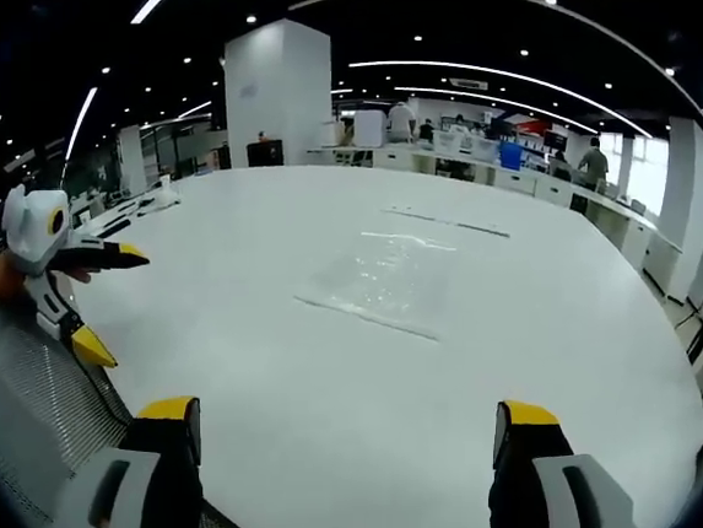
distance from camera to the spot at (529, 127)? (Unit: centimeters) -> Approximately 506.3 centimeters.
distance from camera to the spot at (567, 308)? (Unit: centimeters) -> Approximately 26.9 centimeters.
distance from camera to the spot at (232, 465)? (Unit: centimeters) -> Approximately 12.5 centimeters.
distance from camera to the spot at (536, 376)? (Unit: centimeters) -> Approximately 18.6 centimeters.
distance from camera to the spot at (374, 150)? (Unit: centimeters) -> Approximately 235.5 centimeters.
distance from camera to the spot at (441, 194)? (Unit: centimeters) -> Approximately 75.6 centimeters.
